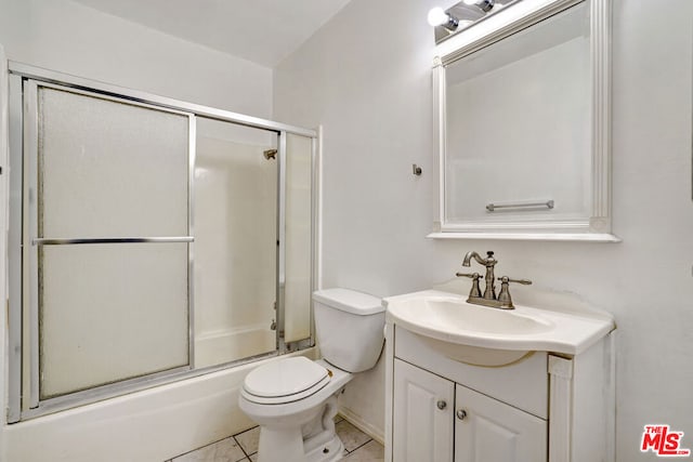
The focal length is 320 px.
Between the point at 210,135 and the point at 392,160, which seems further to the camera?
the point at 210,135

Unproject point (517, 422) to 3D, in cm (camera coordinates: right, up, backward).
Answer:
(43, -49, -82)

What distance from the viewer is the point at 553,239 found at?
1.00 metres

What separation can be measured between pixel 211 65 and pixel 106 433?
233 cm

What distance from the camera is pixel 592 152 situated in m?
0.95

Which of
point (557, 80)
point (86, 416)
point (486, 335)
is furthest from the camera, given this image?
point (86, 416)

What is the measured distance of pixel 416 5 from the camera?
1.48m

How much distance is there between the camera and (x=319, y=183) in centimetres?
209

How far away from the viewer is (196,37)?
7.32 feet

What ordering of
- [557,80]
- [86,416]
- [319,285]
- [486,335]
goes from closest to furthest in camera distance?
1. [486,335]
2. [557,80]
3. [86,416]
4. [319,285]

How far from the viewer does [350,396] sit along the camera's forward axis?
1.87 m

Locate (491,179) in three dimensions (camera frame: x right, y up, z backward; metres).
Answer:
(0.54, 0.20, -1.22)

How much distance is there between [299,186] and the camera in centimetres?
209

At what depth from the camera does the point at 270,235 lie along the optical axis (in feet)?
6.91

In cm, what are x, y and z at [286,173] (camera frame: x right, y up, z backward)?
(-38, 36, -205)

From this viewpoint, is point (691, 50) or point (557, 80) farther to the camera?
point (557, 80)

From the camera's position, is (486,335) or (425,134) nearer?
(486,335)

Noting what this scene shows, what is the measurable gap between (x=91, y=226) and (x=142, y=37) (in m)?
1.42

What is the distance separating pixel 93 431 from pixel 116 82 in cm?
194

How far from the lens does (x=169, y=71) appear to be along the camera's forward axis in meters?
2.22

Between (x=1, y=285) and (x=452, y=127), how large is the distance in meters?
1.83

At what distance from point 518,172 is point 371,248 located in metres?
0.79

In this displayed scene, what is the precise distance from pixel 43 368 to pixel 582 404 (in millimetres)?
1927
